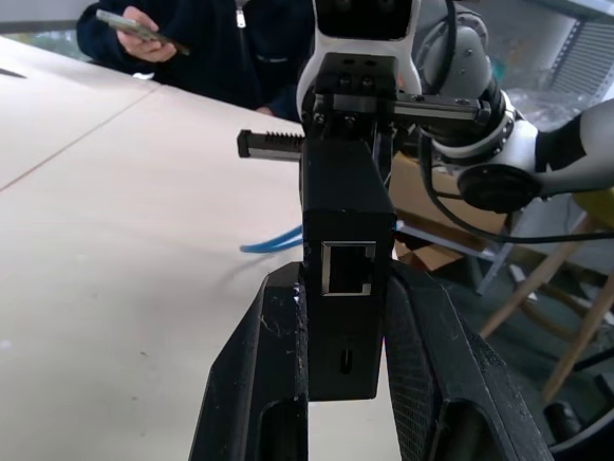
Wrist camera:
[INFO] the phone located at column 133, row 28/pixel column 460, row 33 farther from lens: The phone located at column 133, row 28
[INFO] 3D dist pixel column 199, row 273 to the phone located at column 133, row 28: 51.6 centimetres
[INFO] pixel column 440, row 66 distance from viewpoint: 26.6 centimetres
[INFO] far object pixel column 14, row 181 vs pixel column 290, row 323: Pixel column 14, row 181
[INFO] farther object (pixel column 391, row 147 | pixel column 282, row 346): Pixel column 391, row 147
